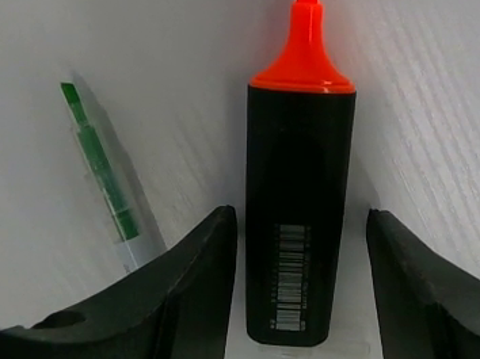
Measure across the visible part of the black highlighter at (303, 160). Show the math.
Real span ~ 2.6 cm
Edges: (247, 159), (348, 161)
Span in pixels = sqrt((348 - 247)**2 + (161 - 159)**2) = 101 px
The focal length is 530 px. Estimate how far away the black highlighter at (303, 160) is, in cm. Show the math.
Distance = focal length * real span / span in pixels = 530 * 2.6 / 101 = 13.6 cm
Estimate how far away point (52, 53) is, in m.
0.141
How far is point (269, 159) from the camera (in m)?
0.133
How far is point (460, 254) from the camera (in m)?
0.154
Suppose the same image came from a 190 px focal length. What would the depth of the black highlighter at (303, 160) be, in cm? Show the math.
Distance = focal length * real span / span in pixels = 190 * 2.6 / 101 = 4.9 cm
